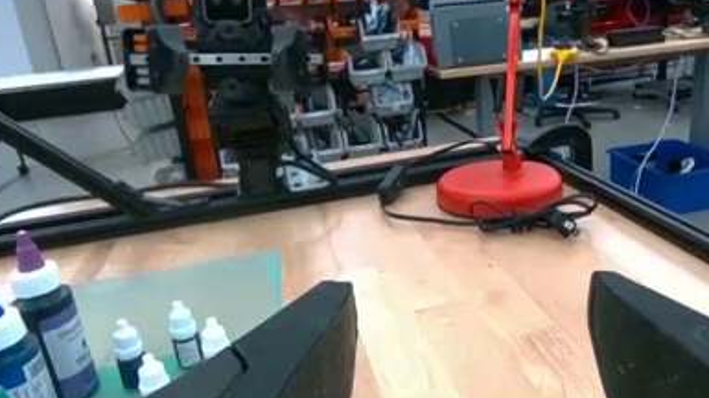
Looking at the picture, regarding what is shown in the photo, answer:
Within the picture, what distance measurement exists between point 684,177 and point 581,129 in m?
1.974

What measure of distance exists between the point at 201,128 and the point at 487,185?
2.129 metres

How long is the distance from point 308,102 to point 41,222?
163.8 cm

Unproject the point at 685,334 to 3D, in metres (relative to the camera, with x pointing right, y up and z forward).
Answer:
(0.044, -0.018, 0.074)

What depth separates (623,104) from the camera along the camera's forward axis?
3675mm

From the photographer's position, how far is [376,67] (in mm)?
2245

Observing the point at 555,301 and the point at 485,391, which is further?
the point at 555,301

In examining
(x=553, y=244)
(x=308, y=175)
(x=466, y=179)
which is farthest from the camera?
(x=308, y=175)

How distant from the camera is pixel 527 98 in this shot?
294.7 centimetres

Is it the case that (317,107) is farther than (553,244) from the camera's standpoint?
Yes

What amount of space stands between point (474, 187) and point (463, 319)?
23.2 cm

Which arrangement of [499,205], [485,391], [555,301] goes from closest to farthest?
[485,391]
[555,301]
[499,205]

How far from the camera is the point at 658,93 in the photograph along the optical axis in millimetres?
3649

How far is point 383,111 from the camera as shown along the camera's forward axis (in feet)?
7.558

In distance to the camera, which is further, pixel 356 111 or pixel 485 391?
pixel 356 111

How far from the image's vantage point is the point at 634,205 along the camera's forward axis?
576mm

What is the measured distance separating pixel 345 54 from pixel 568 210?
178.0 centimetres

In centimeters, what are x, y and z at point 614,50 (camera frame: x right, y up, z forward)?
(107.6, 61.5, 235.9)

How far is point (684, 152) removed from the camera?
2.633m

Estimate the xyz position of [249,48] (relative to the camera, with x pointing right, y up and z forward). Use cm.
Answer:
(-9.8, 14.2, 57.4)

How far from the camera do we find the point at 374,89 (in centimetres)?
228.0

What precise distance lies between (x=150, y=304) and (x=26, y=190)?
3.597m

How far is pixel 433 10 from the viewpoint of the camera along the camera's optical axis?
2.192 metres
